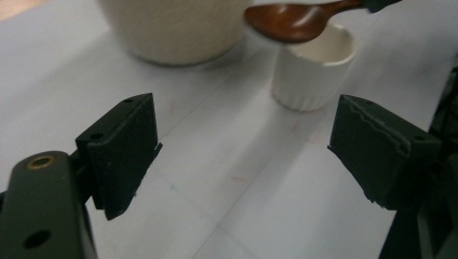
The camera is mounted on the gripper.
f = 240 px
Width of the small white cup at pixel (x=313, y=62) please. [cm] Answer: 5.8
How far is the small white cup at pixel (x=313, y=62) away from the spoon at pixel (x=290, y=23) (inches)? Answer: 1.6
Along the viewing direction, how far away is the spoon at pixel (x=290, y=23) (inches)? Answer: 6.4
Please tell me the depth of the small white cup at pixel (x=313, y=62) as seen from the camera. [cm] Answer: 18.5
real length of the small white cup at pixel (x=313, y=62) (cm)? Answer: 8.5
